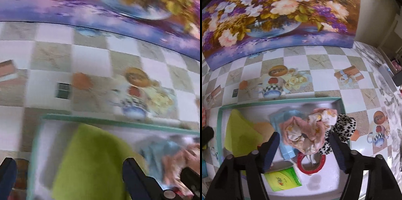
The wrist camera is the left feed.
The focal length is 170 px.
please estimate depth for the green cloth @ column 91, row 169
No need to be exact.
18 centimeters
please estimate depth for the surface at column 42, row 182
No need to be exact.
18 centimeters
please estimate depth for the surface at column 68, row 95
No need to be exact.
24 centimeters
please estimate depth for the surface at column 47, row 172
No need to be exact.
19 centimeters
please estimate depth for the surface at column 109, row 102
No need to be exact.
26 centimeters
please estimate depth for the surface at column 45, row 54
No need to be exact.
26 centimeters
